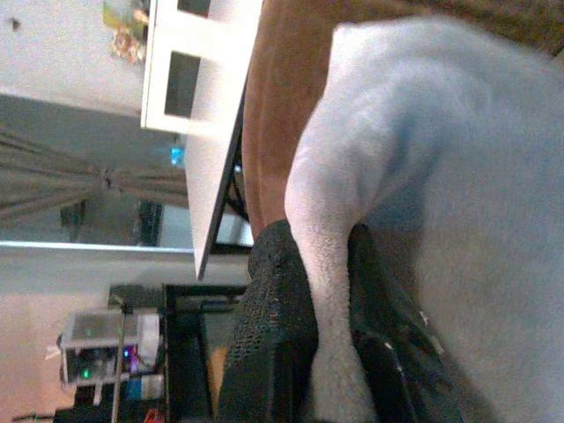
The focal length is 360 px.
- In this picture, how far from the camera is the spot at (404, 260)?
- 0.093 m.
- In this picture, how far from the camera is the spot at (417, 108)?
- 0.092 m.
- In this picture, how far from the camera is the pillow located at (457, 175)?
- 0.096 m.
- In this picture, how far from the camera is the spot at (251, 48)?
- 0.633 m.
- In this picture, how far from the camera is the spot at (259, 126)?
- 0.598 m.
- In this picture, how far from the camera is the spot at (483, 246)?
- 0.095 m.
